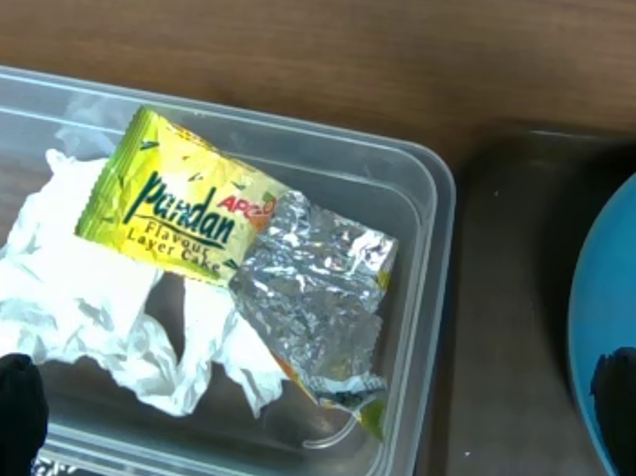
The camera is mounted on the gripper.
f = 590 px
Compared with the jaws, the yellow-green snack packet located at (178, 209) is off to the left.
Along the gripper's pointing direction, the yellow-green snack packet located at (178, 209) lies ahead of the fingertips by 0.139 m.
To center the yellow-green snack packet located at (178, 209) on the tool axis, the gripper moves 0.055 m to the left and 0.047 m down.
